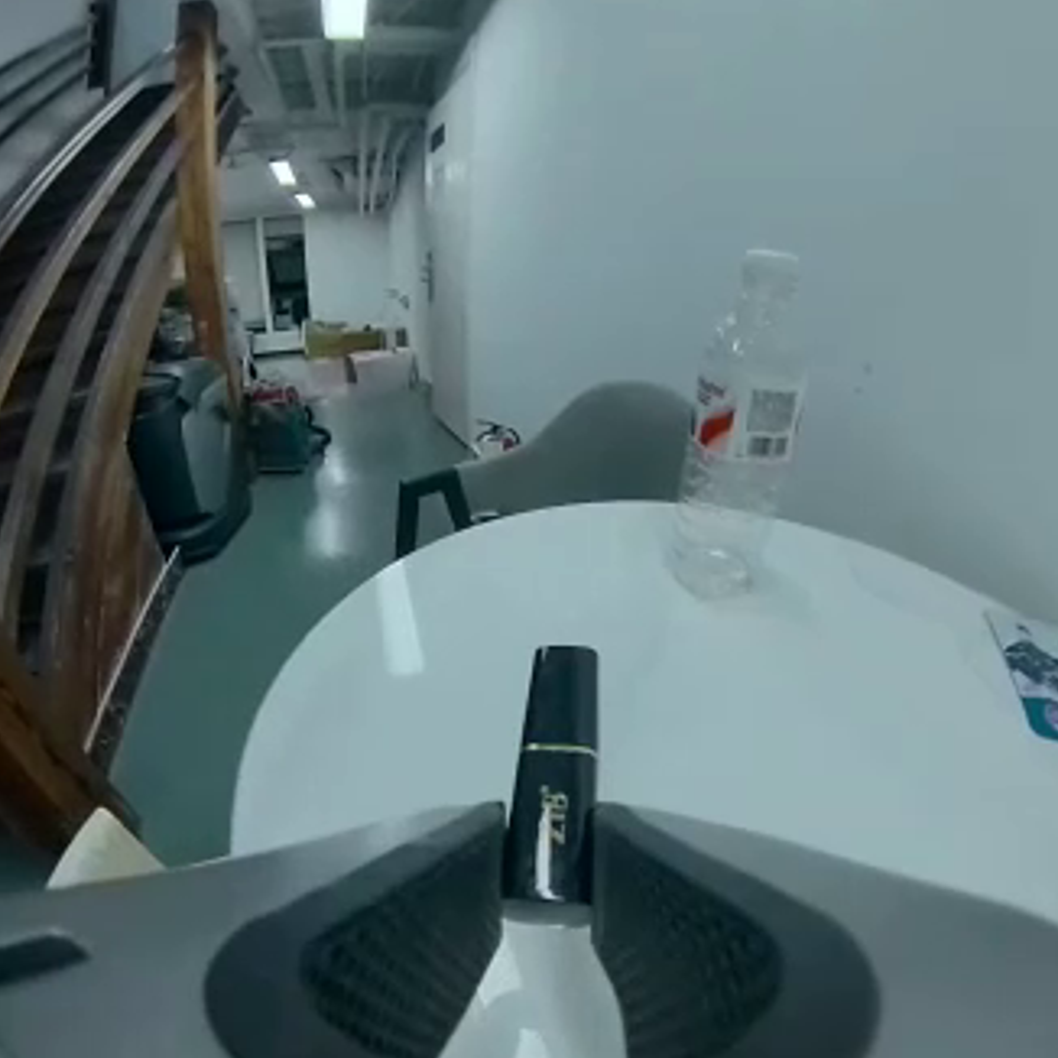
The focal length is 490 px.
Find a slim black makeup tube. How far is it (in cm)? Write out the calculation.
Position in the image: (553, 757)
Edges: (519, 774), (596, 779)
Size in pixels = sqrt((596 - 519)^2 + (779 - 774)^2) = 77 px
Actual size ≈ 2.0 cm
Depth = focal length * actual size / size in pixels = 490 * 2.0 / 77 = 12.7 cm
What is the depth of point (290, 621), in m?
1.485
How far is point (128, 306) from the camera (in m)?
1.237
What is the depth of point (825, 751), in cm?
24.0
